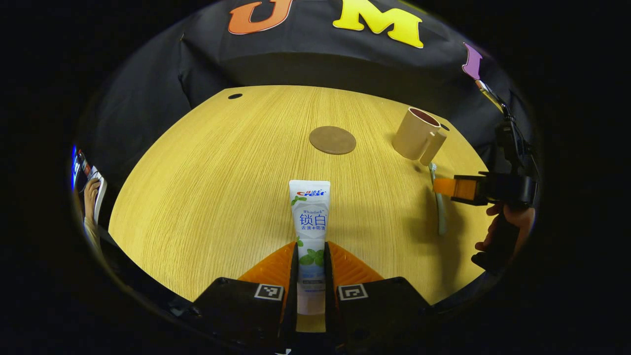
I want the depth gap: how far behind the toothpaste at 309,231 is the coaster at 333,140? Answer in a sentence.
It's 14.6 cm deeper.
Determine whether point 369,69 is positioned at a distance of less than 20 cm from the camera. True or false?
False.
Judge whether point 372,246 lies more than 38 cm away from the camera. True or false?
False.
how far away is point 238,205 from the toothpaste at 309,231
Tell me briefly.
Straight line: 10.9 cm.
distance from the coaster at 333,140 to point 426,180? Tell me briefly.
approx 19.2 cm
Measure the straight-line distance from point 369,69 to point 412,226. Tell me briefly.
Just about 56.3 cm.
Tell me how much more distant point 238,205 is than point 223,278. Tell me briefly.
11.7 cm, approximately.
